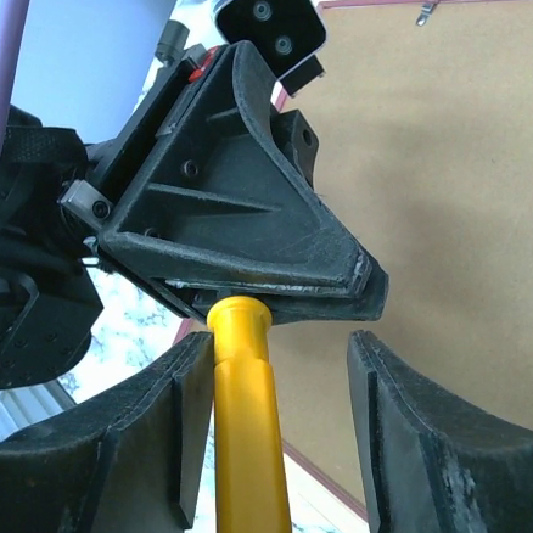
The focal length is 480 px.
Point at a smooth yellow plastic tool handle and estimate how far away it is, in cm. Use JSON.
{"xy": [253, 509], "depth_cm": 10.2}
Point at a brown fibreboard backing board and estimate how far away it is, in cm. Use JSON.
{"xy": [505, 139], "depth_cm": 26.1}
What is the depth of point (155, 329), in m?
0.442
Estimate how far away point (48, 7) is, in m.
0.528
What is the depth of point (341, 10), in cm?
37.0
